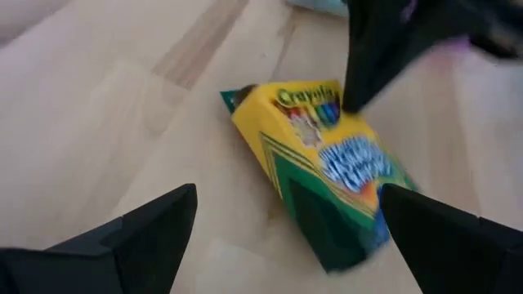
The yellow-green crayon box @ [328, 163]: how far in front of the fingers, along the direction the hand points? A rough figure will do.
3 cm.
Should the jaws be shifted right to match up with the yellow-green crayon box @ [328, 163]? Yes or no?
Yes.
